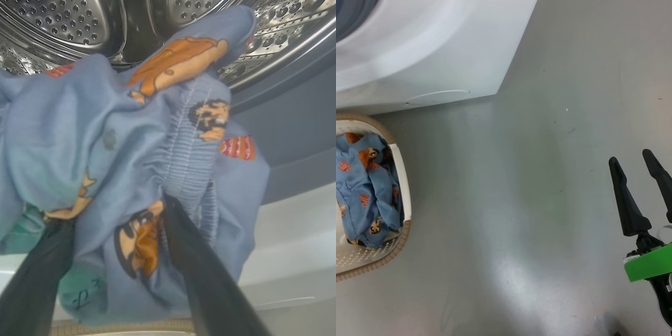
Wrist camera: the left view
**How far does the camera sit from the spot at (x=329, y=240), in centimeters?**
14.6 cm

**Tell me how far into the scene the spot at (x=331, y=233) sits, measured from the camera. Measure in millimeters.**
145 mm

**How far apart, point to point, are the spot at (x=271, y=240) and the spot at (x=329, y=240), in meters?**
0.031 m

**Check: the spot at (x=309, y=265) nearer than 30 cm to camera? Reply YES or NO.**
YES

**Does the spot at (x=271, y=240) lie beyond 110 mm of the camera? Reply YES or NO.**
YES

